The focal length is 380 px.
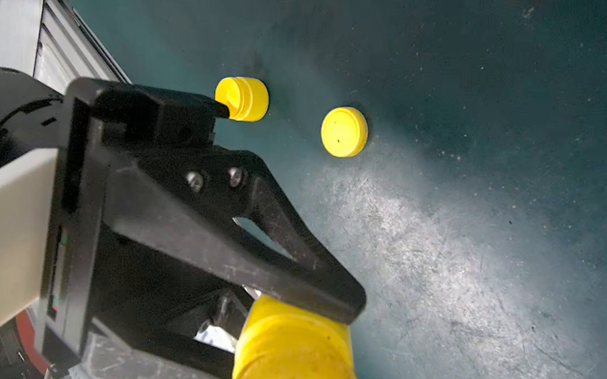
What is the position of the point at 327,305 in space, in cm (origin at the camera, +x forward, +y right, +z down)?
(10.3, 0.6, 2.9)

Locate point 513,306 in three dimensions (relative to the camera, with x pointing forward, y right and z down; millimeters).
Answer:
(230, 125, 66)

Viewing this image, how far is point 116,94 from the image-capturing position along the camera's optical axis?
114 millimetres

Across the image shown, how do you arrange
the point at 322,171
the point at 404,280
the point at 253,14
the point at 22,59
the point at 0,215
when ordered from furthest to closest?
the point at 22,59, the point at 253,14, the point at 322,171, the point at 404,280, the point at 0,215

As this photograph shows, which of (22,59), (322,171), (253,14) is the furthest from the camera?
(22,59)

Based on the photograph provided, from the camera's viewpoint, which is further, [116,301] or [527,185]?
[527,185]

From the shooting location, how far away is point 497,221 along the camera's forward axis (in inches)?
9.09

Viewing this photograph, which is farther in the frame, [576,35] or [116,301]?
[576,35]

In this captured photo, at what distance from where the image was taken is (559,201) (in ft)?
0.70

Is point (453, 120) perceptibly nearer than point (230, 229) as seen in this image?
No

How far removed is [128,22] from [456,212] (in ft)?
1.34

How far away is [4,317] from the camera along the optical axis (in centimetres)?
10.3

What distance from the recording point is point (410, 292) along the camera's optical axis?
0.873ft

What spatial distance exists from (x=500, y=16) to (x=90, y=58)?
0.46 meters

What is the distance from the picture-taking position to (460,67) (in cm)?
23.6

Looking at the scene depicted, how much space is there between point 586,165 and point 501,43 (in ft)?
0.25

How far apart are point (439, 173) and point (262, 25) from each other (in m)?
0.19

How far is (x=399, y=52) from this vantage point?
25.7 cm

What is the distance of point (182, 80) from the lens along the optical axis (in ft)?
1.28

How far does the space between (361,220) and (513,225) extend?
0.10 meters

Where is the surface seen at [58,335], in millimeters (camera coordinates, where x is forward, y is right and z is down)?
(120, -80, 45)

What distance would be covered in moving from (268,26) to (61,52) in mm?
366

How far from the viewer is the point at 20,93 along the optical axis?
5.75 inches
